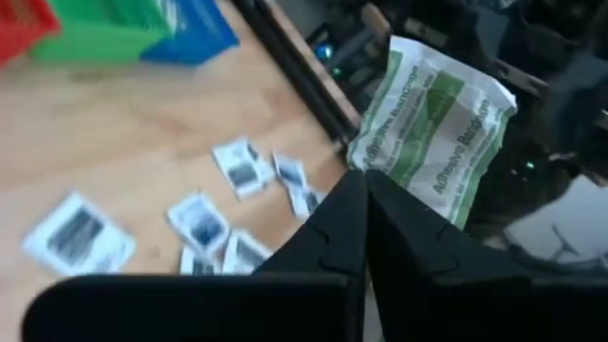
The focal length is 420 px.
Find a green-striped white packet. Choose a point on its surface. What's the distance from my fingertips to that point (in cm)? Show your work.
Where the fingertips would meet: pixel (366, 192), depth ≈ 11.0 cm
Green-striped white packet: pixel (430, 139), depth ≈ 11.1 cm
Forward = object depth − fingertip depth = 11.1 − 11.0 = 0.1 cm
Right of the fingertips ≈ 1.7 cm
Down from the fingertips ≈ -1.4 cm
Straight-line distance = √(forward² + right² + down²) = √(0.1² + 1.7² + (-1.4)²) = 2.2 cm
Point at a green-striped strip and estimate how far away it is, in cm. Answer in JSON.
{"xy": [444, 90], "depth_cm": 11.3}
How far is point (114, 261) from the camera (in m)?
0.278
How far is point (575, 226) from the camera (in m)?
3.644
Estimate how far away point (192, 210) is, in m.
0.357
